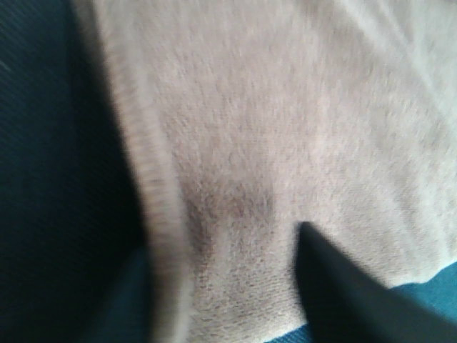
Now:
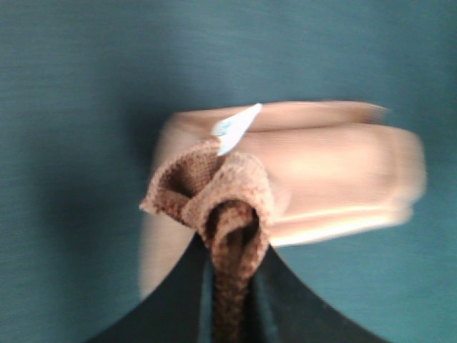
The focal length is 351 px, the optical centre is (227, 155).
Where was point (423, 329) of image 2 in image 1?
out of view
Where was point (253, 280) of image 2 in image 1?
on the gripper
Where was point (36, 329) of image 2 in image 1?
out of view
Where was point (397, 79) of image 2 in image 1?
out of view
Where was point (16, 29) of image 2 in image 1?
out of view
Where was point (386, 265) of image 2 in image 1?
out of view
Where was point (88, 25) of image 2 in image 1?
out of view
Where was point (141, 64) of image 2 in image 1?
out of view
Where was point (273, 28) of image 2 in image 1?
out of view
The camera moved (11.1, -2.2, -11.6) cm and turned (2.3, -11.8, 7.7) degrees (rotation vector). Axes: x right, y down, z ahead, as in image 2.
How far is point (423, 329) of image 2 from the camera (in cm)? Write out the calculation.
Match in image 1: out of view, so can't triangulate
Depth by eye ≈ 33.2 cm
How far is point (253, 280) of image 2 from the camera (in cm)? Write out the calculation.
Match in image 1: it moves with the camera, so can't triangulate
Depth by eye ≈ 8.3 cm
